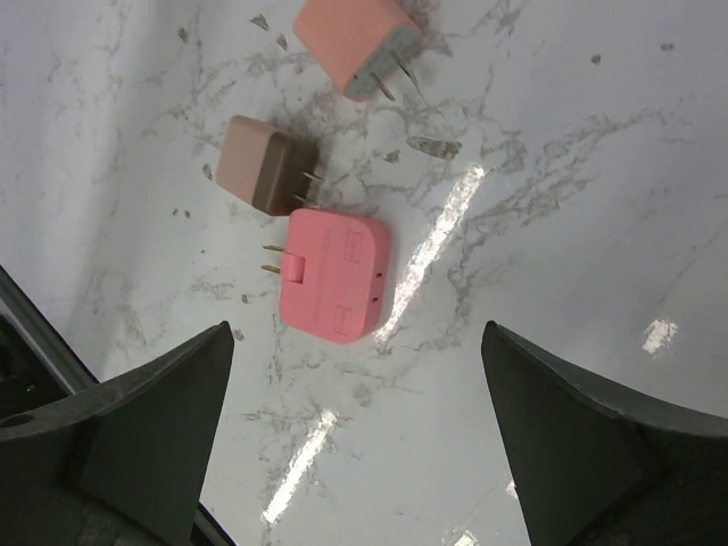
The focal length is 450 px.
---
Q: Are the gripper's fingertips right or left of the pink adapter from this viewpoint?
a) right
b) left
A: a
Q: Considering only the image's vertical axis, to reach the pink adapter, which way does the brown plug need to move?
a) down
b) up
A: a
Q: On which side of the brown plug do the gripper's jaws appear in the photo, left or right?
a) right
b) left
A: a
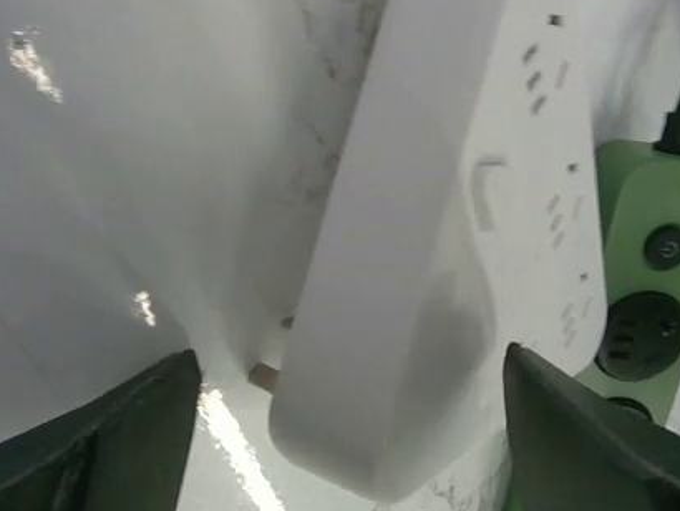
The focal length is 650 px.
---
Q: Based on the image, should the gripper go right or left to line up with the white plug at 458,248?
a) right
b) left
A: a
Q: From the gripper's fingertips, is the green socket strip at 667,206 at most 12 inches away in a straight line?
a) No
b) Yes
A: b
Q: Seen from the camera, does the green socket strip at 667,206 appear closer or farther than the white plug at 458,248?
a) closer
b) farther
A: b
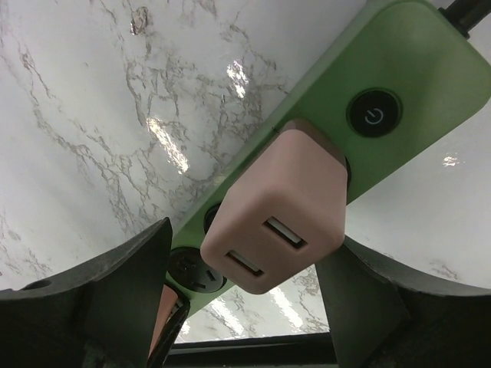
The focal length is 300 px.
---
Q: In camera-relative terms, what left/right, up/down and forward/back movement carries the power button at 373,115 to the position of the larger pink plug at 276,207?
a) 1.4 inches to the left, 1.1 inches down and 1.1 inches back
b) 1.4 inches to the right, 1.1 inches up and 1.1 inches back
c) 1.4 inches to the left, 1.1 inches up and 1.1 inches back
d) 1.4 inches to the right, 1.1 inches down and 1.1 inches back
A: a
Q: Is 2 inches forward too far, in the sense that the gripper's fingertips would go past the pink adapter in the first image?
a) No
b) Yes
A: a
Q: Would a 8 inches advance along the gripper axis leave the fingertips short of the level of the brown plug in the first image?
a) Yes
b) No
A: b
